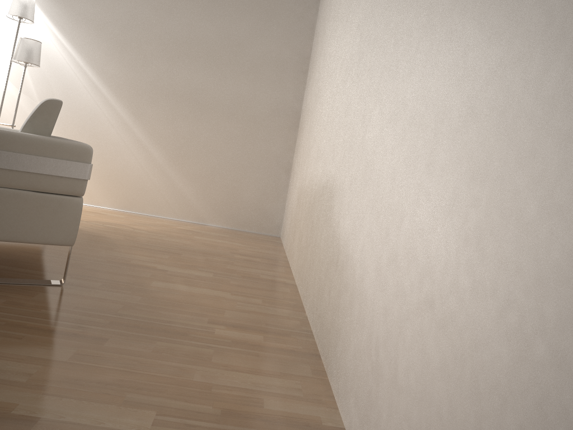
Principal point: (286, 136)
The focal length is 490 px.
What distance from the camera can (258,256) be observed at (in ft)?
11.1

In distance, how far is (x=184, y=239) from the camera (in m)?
3.53

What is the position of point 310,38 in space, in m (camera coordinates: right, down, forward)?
(0.23, -0.94, 4.69)

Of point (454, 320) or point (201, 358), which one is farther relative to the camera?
point (201, 358)

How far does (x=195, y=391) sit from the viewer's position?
50.1 inches

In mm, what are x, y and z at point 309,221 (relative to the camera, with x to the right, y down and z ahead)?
(122, 455, 2630)

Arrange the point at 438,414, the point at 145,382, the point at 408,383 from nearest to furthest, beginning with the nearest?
the point at 438,414, the point at 408,383, the point at 145,382

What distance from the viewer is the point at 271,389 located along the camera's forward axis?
4.44 feet

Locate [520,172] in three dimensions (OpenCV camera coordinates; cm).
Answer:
(29, 5, 61)

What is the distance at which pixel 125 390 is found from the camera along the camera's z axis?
1213 mm

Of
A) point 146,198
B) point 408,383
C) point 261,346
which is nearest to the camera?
point 408,383

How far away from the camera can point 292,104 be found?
4638 millimetres

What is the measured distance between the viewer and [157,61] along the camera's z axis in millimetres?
4589

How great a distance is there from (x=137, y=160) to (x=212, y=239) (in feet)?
4.13

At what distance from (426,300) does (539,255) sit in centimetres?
33

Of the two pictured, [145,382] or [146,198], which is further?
[146,198]

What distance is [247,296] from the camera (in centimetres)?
228

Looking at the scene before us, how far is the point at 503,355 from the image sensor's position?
579 millimetres

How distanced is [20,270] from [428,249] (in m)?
1.87

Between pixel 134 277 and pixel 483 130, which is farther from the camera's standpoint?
pixel 134 277

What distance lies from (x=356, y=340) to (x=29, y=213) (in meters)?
1.26

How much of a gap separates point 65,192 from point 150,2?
318 centimetres

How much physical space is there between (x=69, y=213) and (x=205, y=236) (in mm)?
2067
